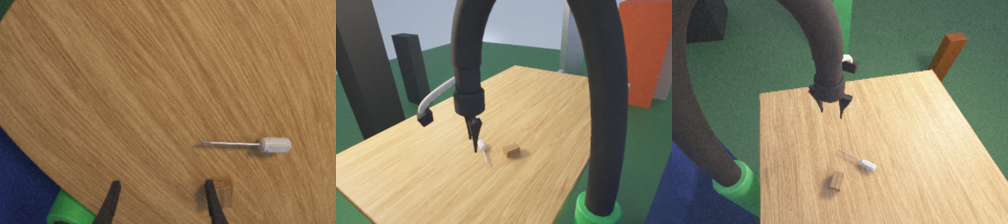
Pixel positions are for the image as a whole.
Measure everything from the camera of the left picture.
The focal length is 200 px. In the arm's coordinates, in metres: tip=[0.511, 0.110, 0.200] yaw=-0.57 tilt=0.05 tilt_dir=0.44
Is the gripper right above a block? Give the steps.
Block: at (224, 191)
Where the gripper would land: (165, 107)
Error right in the picture ≈ 0.070 m
Error up in the picture ≈ -0.107 m
Picture right, in the arm's axes = (cos(yaw), sin(yaw)) = (cos(-0.57), sin(-0.57)) = (0.842, -0.540)
Picture up, in the arm's axes = (-sin(yaw), cos(yaw)) = (0.540, 0.842)
Move = error right * picture right + error up * picture up = 0.070 * (0.842, -0.540) + (-0.107) * (0.540, 0.842) = (0.001, -0.128) m
Target = tip + move = (0.511, 0.110) + (0.001, -0.128) = (0.512, -0.018) m
Length of the move = sqrt(0.001^2 + (-0.128)^2) = 0.128 m
Lined up (within 0.02 m)? 0.128 >= 0.02, so no
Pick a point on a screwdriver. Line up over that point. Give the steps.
Screwdriver: at (263, 144)
Where the gripper would land: (165, 107)
Error right in the picture ≈ 0.112 m
Error up in the picture ≈ -0.043 m
Picture right, in the arm's axes = (cos(yaw), sin(yaw)) = (cos(-0.57), sin(-0.57)) = (0.842, -0.540)
Picture up, in the arm's axes = (-sin(yaw), cos(yaw)) = (0.540, 0.842)
Move = error right * picture right + error up * picture up = 0.112 * (0.842, -0.540) + (-0.043) * (0.540, 0.842) = (0.071, -0.097) m
Target = tip + move = (0.511, 0.110) + (0.071, -0.097) = (0.582, 0.013) m
Length of the move = sqrt(0.071^2 + (-0.097)^2) = 0.120 m
Lined up before the move (within 0.02 m)? 0.120 >= 0.02, so no
